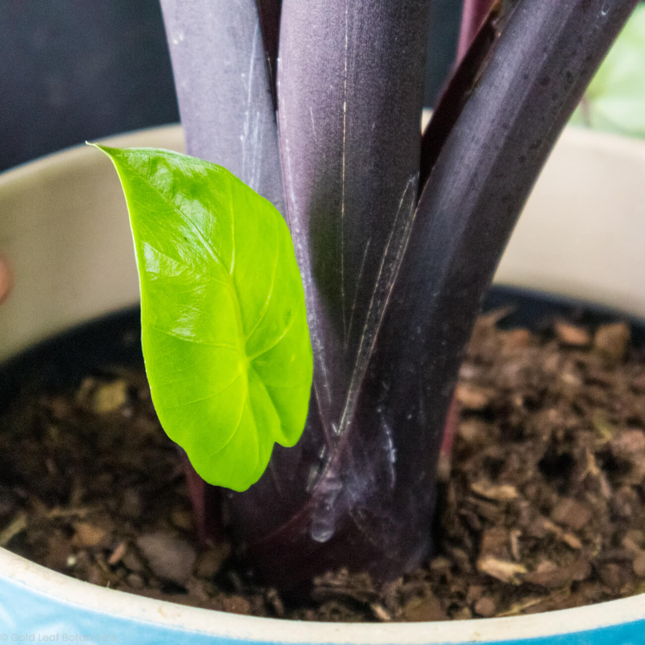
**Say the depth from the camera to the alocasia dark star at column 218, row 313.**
~0.251 meters

